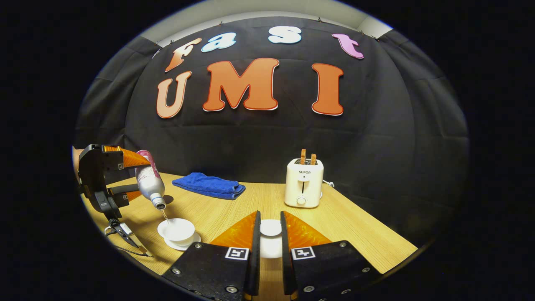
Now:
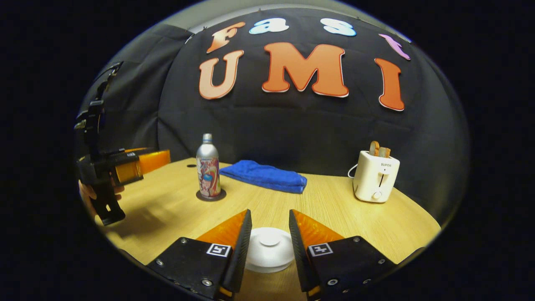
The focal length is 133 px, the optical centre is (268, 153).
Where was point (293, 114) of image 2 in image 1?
[228, 129]
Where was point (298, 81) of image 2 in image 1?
[231, 99]
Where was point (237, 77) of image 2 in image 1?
[185, 98]
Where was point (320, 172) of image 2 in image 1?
[261, 181]
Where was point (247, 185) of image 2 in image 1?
[191, 193]
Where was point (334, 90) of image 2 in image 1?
[263, 104]
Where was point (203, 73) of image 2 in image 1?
[160, 93]
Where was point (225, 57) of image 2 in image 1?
[177, 78]
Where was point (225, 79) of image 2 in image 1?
[175, 100]
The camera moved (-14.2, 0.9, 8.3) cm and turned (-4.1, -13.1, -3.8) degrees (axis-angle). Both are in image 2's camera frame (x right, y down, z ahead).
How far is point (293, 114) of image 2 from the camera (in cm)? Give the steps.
In image 1: (228, 129)
Lens distortion: too large to triangulate
Depth ≈ 53.7 cm
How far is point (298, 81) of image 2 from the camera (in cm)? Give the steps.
In image 1: (231, 99)
Lens distortion: too large to triangulate
Depth ≈ 47.4 cm
